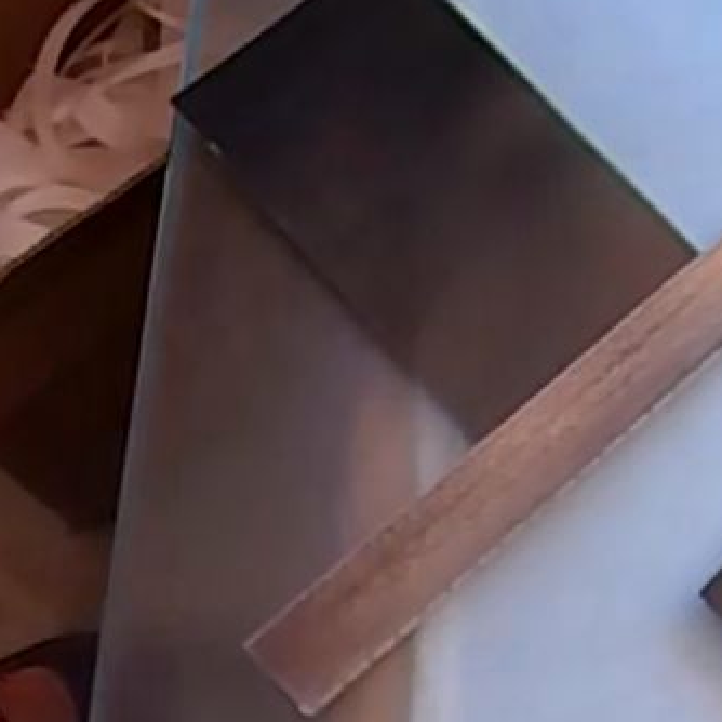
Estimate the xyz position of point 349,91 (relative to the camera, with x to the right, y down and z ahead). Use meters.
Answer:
(-0.004, -0.092, 0.462)

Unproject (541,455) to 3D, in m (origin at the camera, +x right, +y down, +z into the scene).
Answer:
(0.055, 0.029, 0.419)

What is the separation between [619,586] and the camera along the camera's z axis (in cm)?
40.9

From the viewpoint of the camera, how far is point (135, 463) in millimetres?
420

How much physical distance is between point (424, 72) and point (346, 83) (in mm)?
28

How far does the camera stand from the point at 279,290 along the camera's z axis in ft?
1.432

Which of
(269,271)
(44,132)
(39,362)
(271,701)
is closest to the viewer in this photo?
(271,701)

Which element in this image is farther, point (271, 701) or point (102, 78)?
point (102, 78)

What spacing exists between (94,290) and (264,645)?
0.433 metres

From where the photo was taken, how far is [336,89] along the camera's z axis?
0.462 meters

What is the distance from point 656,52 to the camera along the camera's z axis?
1.597ft

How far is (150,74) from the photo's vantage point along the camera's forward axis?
3.444ft

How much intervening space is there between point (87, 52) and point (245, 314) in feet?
2.328

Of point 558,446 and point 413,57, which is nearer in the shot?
point 558,446

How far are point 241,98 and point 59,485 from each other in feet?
1.755

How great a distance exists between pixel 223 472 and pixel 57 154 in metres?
0.697

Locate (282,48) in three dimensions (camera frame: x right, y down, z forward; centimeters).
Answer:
(-2.7, -10.7, 46.2)

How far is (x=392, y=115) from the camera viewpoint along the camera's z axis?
1.521 feet

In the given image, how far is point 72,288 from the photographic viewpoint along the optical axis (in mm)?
790

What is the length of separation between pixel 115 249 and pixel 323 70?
0.339 metres

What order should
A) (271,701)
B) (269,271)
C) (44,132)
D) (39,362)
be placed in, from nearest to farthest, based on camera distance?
(271,701), (269,271), (39,362), (44,132)

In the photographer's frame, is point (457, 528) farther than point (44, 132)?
No

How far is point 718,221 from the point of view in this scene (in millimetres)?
458
